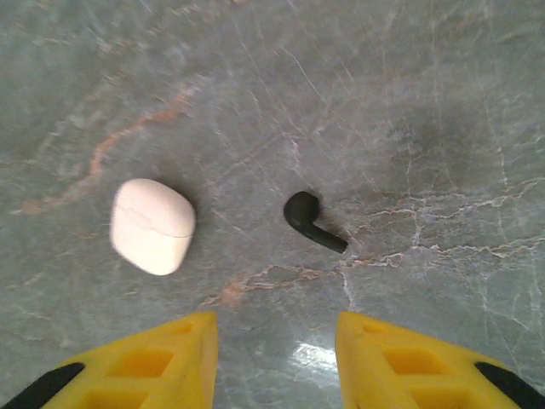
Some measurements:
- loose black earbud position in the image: [301, 211]
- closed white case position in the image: [153, 226]
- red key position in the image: No red key visible
